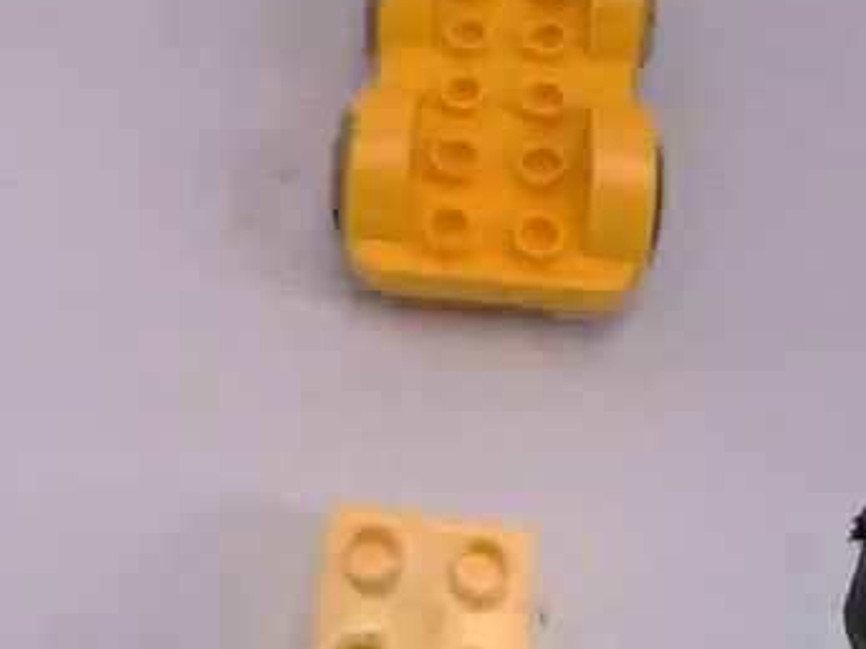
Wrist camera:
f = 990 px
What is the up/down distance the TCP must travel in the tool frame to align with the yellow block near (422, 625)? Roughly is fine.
down by 4 cm
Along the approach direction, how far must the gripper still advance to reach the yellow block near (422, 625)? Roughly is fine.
3 cm
